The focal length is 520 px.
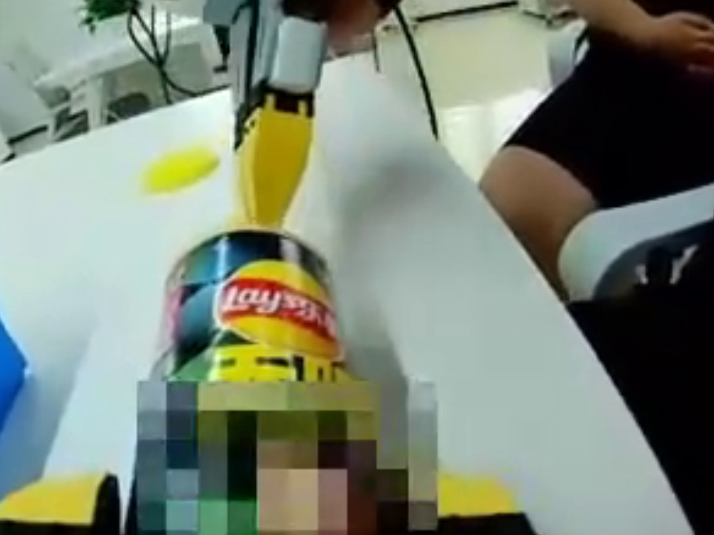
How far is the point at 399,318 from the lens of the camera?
0.230m

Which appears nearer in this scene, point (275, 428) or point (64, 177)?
point (275, 428)

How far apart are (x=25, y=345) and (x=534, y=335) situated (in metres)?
0.273

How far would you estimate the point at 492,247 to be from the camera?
25.9 cm

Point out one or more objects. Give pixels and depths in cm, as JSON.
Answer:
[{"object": "chip container", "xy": [255, 367], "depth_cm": 12.8}, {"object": "seated person", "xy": [632, 62], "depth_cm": 68.4}]

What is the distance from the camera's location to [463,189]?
31.1cm

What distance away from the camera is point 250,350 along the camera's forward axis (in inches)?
5.25

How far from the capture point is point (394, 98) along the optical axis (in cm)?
47.6

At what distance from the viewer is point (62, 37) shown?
3819 millimetres

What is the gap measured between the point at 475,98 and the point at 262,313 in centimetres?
266.2

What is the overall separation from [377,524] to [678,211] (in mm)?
414

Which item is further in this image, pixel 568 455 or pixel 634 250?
pixel 634 250

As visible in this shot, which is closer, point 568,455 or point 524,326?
point 568,455

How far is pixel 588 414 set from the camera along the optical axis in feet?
0.553

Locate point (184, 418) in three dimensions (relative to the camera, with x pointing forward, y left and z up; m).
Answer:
(0.099, 0.035, -0.032)

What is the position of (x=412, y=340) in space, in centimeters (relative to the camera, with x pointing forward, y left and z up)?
(21.8, -2.4, -3.1)

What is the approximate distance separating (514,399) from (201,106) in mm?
553

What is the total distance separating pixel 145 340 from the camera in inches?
9.65
